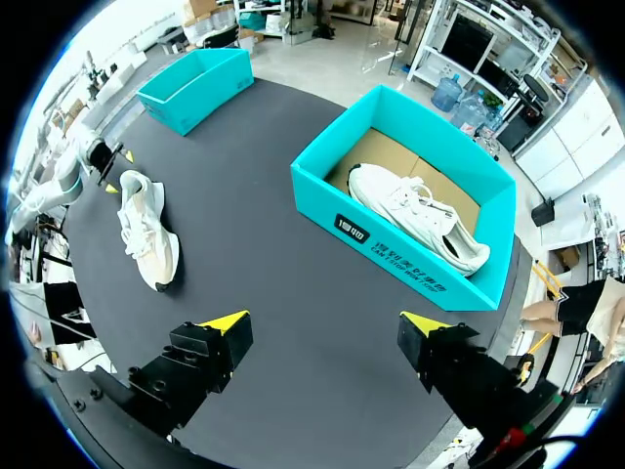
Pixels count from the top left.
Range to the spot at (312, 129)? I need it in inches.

roughly 17.7 inches

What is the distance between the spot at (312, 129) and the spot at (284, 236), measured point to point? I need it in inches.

roughly 11.0 inches

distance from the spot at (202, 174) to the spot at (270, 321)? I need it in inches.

roughly 14.1 inches

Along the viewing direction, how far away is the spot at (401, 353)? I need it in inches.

roughly 12.8 inches

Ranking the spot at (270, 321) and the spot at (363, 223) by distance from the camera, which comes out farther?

the spot at (270, 321)

